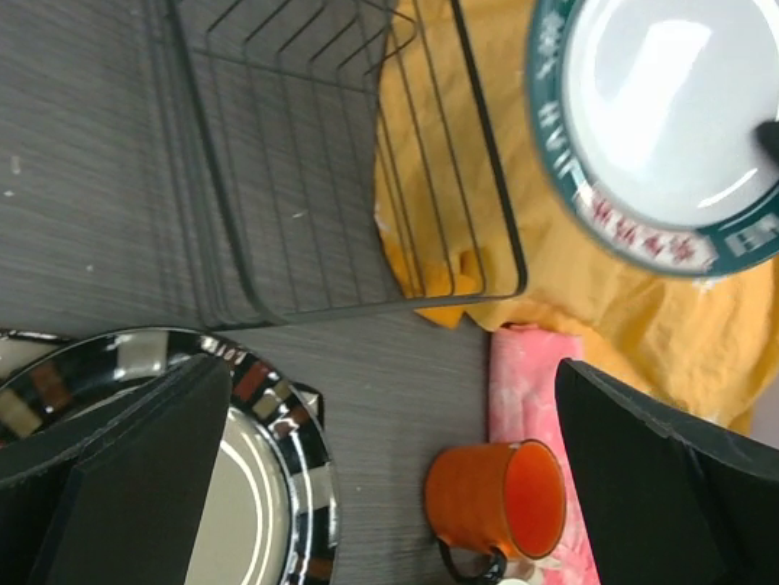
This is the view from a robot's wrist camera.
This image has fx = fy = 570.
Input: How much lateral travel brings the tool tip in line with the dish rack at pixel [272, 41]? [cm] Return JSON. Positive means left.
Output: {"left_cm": 10.2}
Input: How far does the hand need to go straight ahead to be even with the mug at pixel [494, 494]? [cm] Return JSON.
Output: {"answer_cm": 7.5}
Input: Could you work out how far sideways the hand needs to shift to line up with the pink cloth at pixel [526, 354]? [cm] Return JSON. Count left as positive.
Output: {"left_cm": -12.7}
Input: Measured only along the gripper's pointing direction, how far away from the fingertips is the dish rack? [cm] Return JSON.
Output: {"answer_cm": 38.1}
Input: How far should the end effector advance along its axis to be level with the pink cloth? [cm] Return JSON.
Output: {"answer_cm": 23.7}
